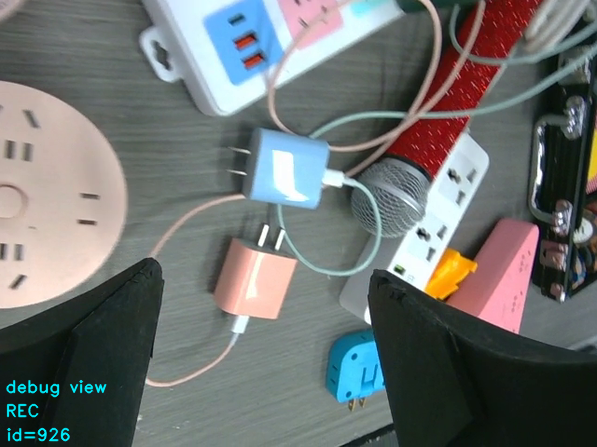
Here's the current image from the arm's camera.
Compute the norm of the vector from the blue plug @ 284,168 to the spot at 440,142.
around 11.6cm
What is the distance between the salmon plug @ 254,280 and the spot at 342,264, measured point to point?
around 9.3cm
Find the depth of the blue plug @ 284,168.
around 23.1cm
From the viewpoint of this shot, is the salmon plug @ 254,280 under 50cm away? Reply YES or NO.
YES
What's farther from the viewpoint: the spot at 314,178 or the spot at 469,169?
the spot at 469,169
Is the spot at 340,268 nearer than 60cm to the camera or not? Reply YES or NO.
YES
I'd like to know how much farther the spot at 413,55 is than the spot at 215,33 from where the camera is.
around 10.5cm
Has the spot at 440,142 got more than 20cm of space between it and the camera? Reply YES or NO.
YES
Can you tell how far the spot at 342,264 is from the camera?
around 31.5cm
